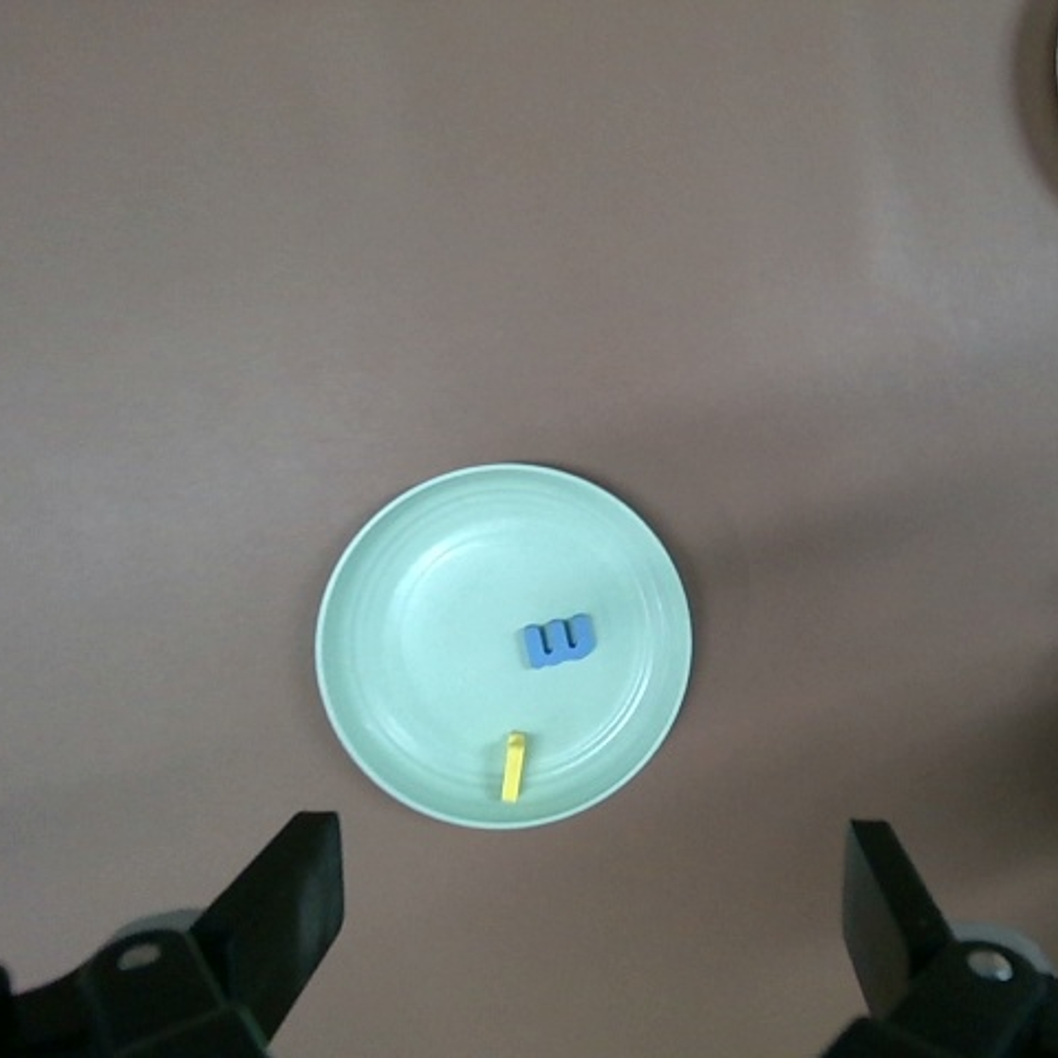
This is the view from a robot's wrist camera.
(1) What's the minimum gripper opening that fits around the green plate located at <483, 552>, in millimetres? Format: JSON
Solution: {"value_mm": 199}
